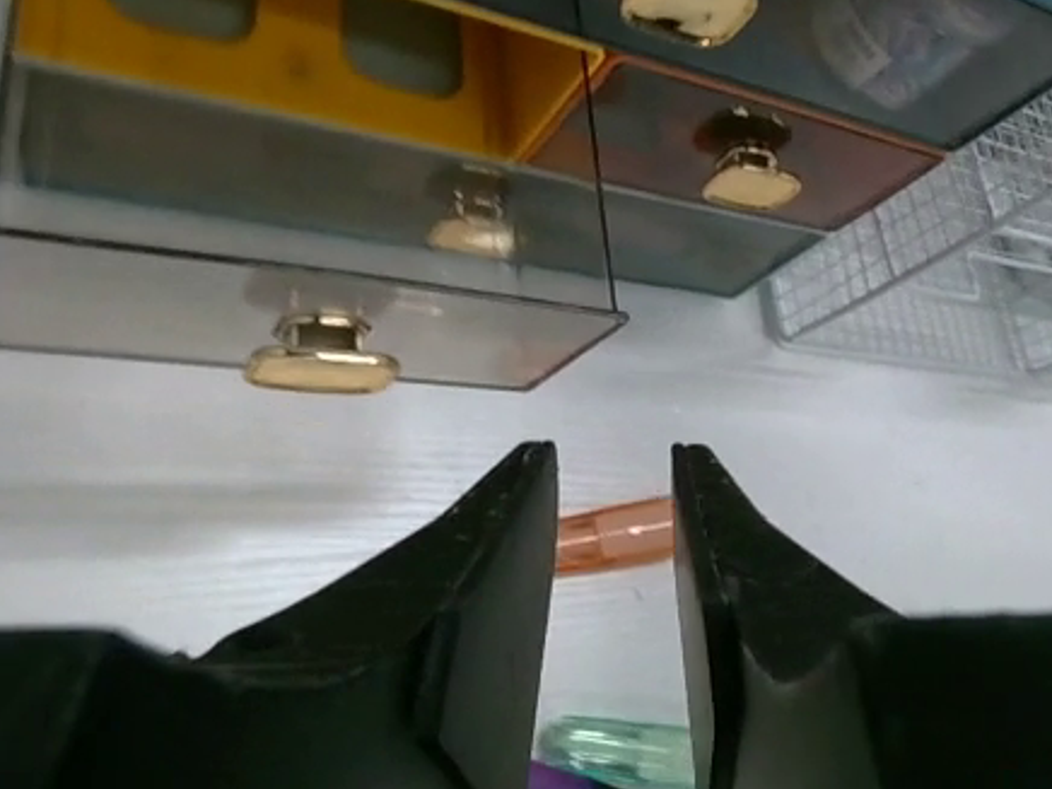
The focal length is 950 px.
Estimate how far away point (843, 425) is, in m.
0.523
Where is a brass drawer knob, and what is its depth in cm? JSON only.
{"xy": [317, 355], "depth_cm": 24.0}
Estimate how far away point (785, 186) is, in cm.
37.2
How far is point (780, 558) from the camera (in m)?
0.094
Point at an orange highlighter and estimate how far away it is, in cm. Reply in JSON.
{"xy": [623, 536], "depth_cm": 40.6}
